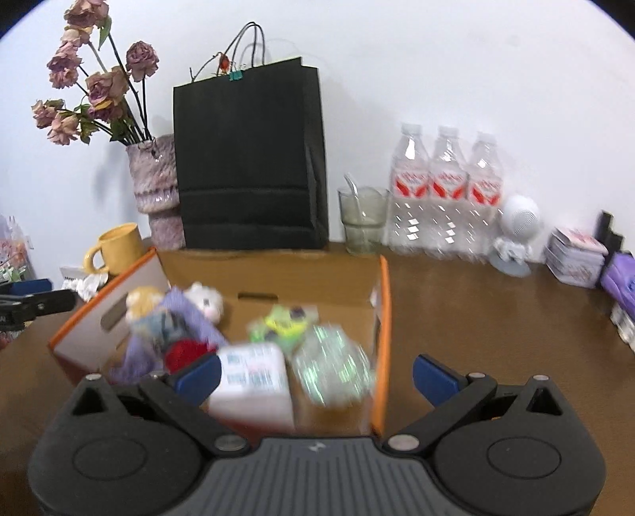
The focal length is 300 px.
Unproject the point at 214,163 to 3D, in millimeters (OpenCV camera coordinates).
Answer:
(-171, -204, 439)

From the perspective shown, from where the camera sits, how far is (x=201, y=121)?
1.340ft

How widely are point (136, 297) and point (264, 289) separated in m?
0.171

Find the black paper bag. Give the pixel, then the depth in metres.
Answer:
[250,159], 0.421 metres

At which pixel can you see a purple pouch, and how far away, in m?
(198,324), 0.297 m

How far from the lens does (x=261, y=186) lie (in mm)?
438

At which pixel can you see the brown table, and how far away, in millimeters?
(496, 310), 353 millimeters

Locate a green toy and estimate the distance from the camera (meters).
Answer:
(282, 324), 0.313 meters

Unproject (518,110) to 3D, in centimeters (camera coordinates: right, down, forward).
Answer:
(34.3, -30.1, 35.1)

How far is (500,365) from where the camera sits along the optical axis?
270mm

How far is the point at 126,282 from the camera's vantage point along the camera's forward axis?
335 mm

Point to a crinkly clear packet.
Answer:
(333, 365)

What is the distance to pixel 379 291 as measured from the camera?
31.6cm

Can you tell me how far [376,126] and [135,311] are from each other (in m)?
0.458

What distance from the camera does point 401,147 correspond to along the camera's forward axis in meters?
0.427

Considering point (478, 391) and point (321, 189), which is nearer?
point (478, 391)

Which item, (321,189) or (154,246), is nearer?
(321,189)

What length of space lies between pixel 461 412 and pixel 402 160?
438 mm

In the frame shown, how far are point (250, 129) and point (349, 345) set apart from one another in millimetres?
352

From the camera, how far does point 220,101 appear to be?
1.271ft

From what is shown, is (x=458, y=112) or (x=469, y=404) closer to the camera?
(x=469, y=404)

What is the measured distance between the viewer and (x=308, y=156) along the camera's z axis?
395 mm

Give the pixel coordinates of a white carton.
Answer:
(250, 381)
